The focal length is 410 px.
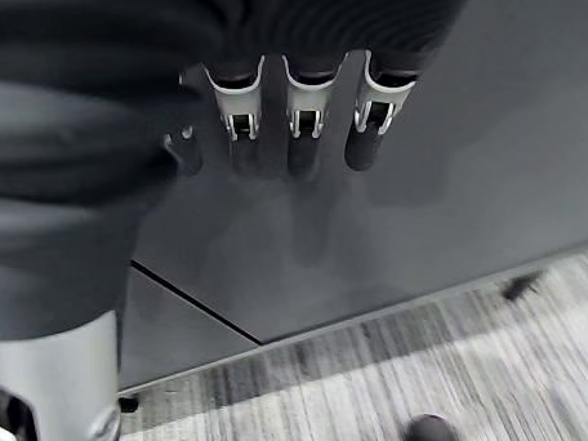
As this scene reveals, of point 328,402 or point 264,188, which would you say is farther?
point 328,402

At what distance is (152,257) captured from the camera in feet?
0.791

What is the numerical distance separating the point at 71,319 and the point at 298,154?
13.3 centimetres

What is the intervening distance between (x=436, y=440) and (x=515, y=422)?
118mm

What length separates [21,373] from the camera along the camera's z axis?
0.202 feet

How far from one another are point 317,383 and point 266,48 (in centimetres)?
65.9

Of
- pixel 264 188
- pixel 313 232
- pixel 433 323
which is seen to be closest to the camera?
pixel 264 188

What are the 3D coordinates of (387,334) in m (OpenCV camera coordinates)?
(0.158, 0.194, 0.683)

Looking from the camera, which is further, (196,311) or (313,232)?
(196,311)

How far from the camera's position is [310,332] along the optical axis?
404mm

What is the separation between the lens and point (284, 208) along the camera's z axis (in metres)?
0.232

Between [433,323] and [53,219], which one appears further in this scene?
[433,323]

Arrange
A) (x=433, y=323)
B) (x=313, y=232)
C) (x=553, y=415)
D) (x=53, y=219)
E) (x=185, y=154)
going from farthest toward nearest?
(x=433, y=323) > (x=553, y=415) > (x=313, y=232) > (x=185, y=154) > (x=53, y=219)

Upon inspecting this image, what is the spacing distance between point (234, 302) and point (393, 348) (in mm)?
438

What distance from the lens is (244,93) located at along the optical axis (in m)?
0.137

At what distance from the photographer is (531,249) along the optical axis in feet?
1.175

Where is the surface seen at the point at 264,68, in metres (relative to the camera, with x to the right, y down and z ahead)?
(-0.011, -0.055, 0.157)

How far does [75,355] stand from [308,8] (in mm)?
71

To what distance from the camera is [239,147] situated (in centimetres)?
17.7

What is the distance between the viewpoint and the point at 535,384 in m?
0.600

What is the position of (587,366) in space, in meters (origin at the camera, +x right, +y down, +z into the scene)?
(0.425, 0.214, 0.600)

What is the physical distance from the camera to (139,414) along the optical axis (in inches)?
27.53

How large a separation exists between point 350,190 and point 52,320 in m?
0.190
